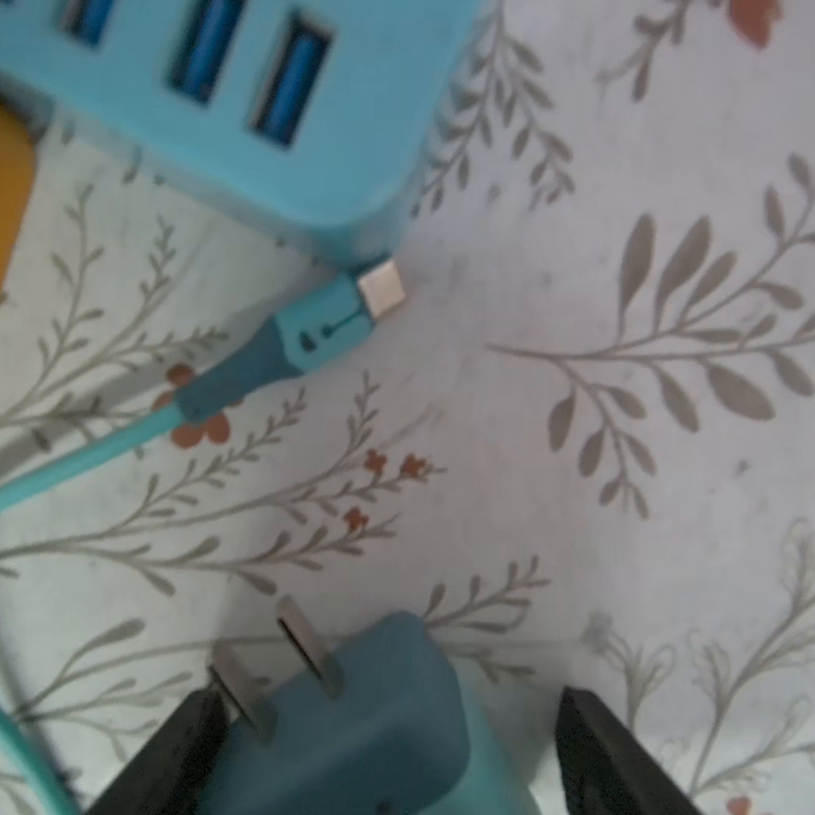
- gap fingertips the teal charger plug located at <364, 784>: 2.5 centimeters.
